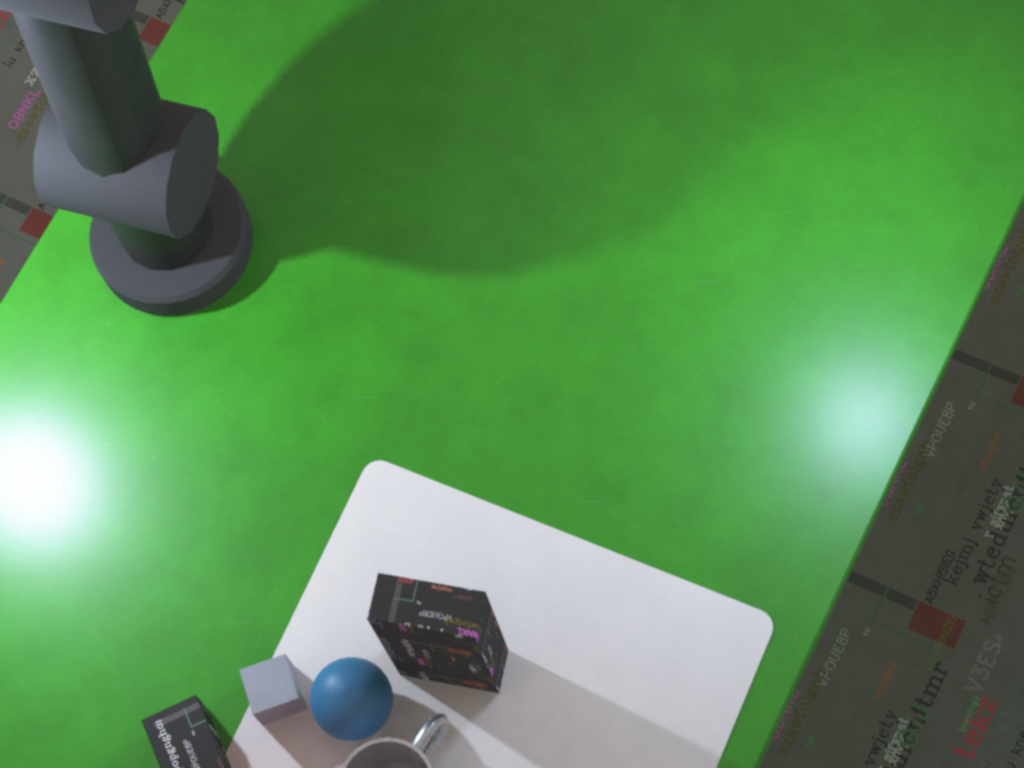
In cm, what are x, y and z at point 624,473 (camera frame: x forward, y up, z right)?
(188.9, -7.5, 9.4)

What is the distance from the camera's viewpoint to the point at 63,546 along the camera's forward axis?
75.40 inches

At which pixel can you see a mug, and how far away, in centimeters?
[402,749], 176.4 centimeters

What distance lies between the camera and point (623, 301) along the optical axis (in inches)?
76.62

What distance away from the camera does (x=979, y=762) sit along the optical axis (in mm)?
2619

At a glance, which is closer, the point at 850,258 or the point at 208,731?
the point at 208,731

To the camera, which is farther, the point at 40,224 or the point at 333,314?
the point at 40,224

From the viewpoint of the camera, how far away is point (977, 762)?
2620mm

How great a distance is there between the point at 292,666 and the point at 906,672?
1.052 m

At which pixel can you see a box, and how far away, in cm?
(439, 632), 167.6 cm

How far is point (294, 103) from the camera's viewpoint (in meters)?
2.049

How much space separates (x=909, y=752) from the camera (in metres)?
2.632

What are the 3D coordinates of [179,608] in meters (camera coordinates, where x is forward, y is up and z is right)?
(1.885, -0.187, -0.277)

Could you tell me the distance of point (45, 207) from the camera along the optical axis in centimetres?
300.6

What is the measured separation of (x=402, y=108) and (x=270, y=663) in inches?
20.82

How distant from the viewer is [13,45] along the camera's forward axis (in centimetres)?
310.2

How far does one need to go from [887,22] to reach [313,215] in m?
0.540

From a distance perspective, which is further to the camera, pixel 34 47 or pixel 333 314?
pixel 333 314

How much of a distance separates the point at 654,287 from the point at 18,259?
1293 millimetres
